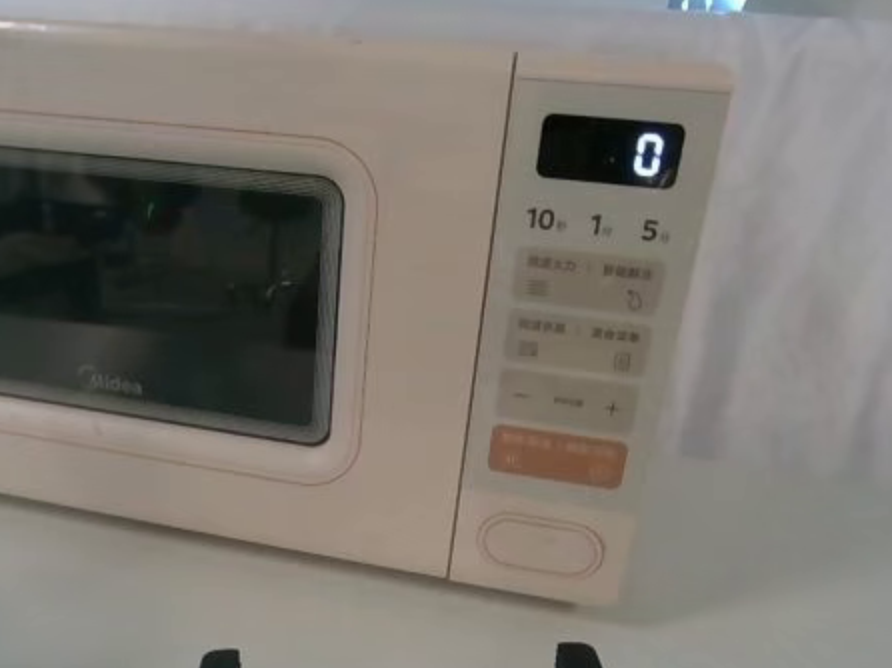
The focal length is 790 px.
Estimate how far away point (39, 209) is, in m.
0.362
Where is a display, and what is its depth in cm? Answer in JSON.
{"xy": [583, 149], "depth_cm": 30.0}
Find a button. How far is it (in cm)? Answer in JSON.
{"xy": [515, 543], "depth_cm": 36.8}
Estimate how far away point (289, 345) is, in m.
0.364
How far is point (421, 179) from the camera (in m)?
0.319
